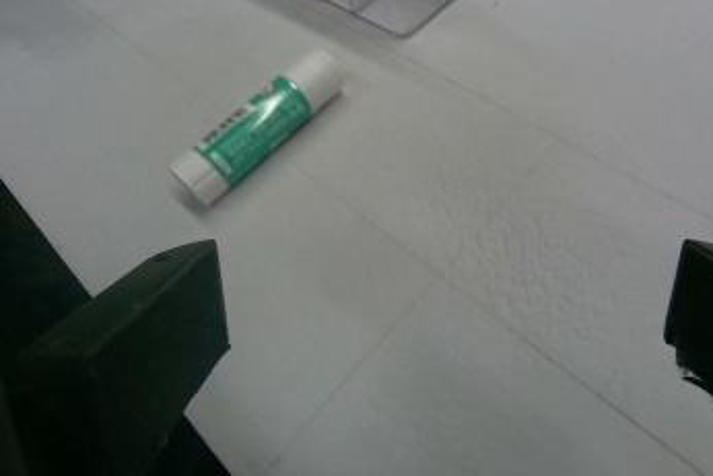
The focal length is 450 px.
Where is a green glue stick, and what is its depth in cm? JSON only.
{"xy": [211, 167], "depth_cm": 20.5}
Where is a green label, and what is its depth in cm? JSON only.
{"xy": [256, 128], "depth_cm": 21.4}
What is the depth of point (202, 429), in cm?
17.3
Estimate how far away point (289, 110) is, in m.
0.22
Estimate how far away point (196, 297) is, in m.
0.08
